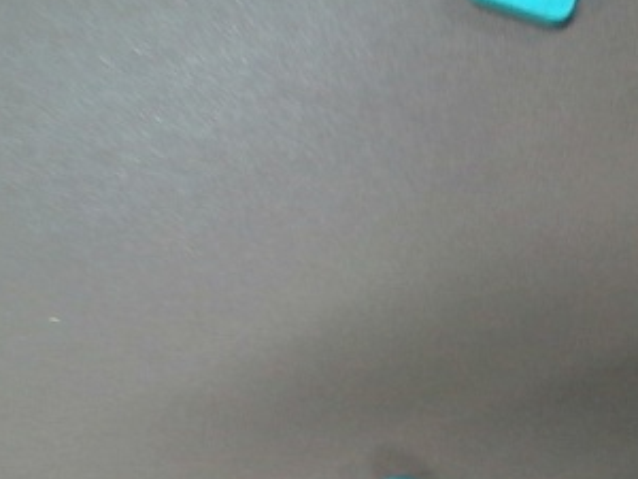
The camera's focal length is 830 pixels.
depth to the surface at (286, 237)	7.9 in.
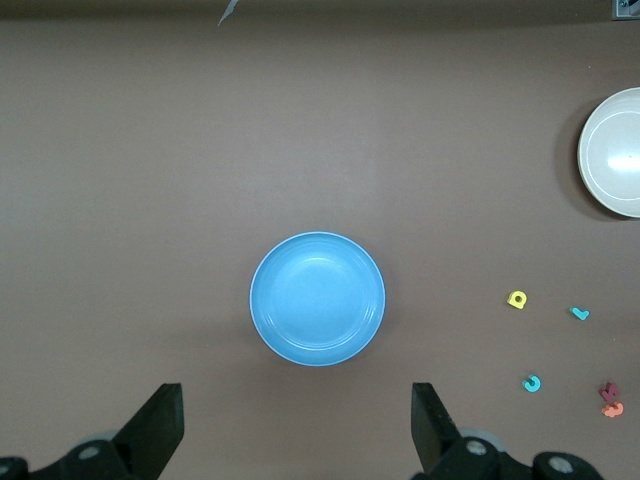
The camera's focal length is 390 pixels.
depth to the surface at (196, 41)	22.5 in.
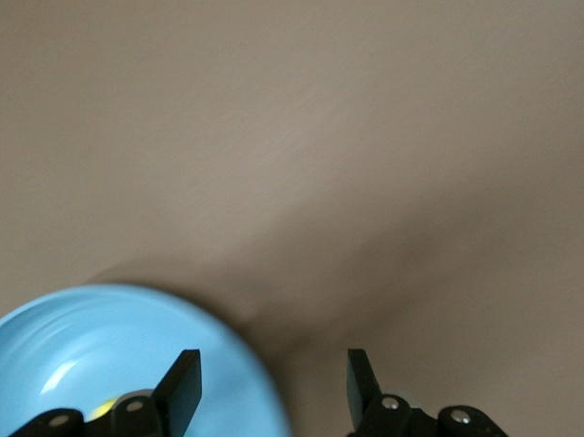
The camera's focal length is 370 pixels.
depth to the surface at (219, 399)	8.4 in.
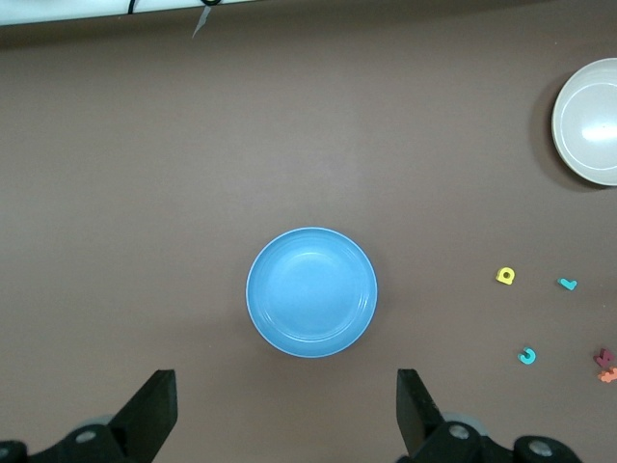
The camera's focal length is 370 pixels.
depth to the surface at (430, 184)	23.2 in.
